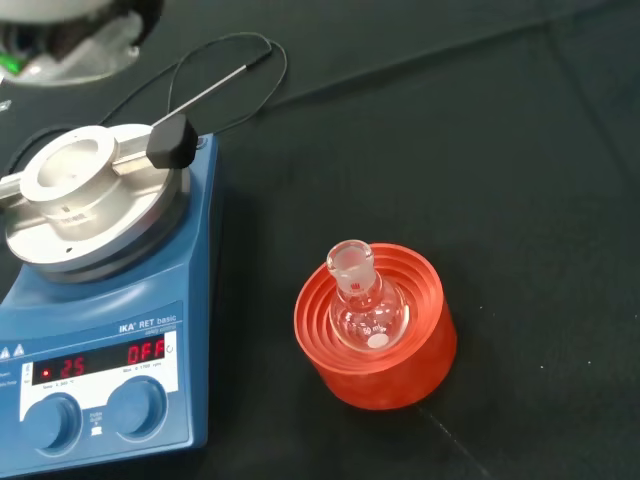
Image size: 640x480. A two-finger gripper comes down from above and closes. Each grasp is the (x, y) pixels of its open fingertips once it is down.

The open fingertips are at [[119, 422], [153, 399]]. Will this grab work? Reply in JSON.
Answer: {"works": false, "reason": "too_narrow"}

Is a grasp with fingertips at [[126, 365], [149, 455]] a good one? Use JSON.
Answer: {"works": true}

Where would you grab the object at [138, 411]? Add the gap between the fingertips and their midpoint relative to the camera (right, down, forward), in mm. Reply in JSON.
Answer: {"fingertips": [[121, 453], [150, 365]], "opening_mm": 55, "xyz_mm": [-117, 106, 388]}

